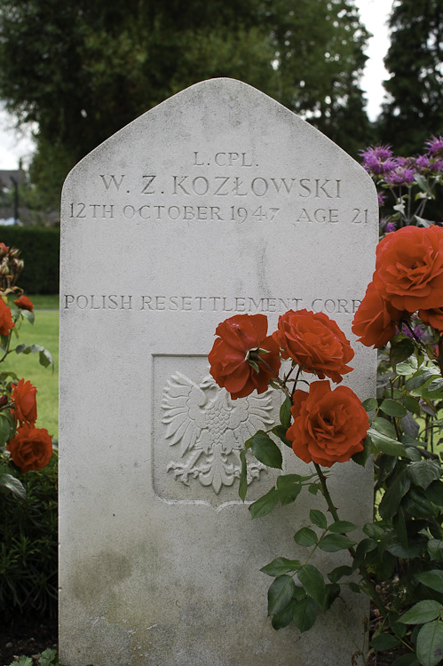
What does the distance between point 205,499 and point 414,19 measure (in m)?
26.3

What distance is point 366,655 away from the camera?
2436mm

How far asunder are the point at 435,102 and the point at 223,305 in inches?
955

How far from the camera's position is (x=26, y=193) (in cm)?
4228

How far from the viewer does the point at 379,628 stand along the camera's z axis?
81.5 inches

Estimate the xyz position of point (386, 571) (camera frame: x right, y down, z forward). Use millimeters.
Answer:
(535, 772, 2012)

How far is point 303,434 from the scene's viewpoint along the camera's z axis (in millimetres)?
1755

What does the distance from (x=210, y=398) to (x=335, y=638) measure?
106 centimetres

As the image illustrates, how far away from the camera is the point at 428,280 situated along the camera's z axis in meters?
1.71

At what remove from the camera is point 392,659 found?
2.66 metres

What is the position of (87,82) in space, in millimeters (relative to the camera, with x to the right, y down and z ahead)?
(-3713, -6947, 17203)

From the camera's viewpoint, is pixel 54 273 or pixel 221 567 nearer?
pixel 221 567

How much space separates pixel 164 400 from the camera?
247cm

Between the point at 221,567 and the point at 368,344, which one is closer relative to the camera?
the point at 368,344

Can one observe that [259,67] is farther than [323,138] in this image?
Yes

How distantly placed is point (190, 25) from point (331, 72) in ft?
19.7

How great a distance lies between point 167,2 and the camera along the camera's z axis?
17.2m

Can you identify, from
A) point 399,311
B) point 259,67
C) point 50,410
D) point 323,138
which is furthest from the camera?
point 259,67

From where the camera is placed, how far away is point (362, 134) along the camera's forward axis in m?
24.5

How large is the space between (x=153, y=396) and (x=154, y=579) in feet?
2.38

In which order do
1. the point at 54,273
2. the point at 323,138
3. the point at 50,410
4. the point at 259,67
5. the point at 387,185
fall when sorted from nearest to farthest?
the point at 323,138, the point at 387,185, the point at 50,410, the point at 259,67, the point at 54,273

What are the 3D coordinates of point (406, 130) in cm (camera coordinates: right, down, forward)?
(702, -768, 2361)

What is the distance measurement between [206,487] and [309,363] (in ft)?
3.17
